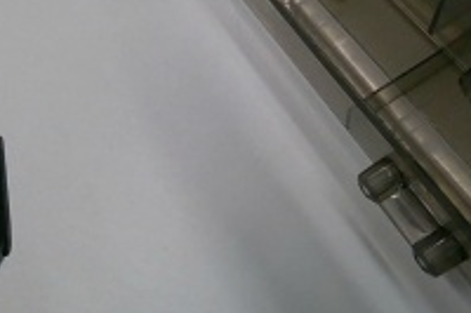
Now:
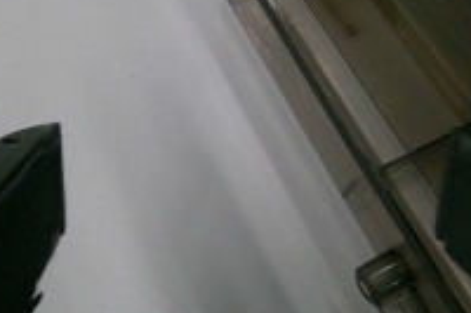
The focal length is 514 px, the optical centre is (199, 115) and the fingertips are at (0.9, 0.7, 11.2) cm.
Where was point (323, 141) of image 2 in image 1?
[323, 86]
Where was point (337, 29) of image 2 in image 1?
out of view
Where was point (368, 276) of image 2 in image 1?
[367, 180]
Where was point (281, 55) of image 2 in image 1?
[281, 24]
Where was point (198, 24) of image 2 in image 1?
[214, 11]
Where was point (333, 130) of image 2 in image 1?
[330, 75]
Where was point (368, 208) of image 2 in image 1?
[363, 129]
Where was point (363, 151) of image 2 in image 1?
[354, 85]
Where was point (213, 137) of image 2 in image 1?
[235, 99]
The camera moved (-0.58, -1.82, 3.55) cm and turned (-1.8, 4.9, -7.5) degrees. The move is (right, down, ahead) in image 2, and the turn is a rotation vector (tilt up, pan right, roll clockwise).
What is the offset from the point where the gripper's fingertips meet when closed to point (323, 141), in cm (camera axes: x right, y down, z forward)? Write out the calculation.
Same point in image 1: (323, 86)
Lens distortion: small
Corrected for the turn = (323, 86) rotated by (1.8, -4.9, 7.5) degrees = (281, 84)
Disparity in y = 84 - 141 = -57 px
Pixels from centre = 84 - 115 = -31 px
Depth = (focal length * move down - pixels from centre * move ahead) / disparity = (514 * (-1.82) - (-31) * 3.55) / (-57) = (-935.48 - (-110.05)) / (-57) = -825.43 / (-57) = 14.5 cm
Right of the camera = (x - centre x) * depth / focal length = (323 - 199) * 14.5 / 514 = 3.5 cm
Down from the camera = (y - centre y) * depth / focal length = (141 - 115) * 14.5 / 514 = 0.7 cm
From the fingertips = (right, down, depth) - fingertips = (3.5, 0.7, 14.5) - (0.9, 0.7, 11.2) = (2.6, 0.0, 3.3) cm
Between the fingers? no
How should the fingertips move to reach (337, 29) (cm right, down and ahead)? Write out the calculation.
Same point in image 1: out of view, so can't triangulate
Estimated depth ~ 16.8 cm
Right of the camera = (x - centre x) * depth / focal length = (337 - 199) * 16.8 / 514 = 4.5 cm
Down from the camera = (y - centre y) * depth / focal length = (29 - 115) * 16.8 / 514 = -2.8 cm
From the fingertips = (right, down, depth) - fingertips = (4.5, -2.8, 16.8) - (0.9, 0.7, 11.2) = (3.6, -3.5, 5.6) cm
Between the fingers? no
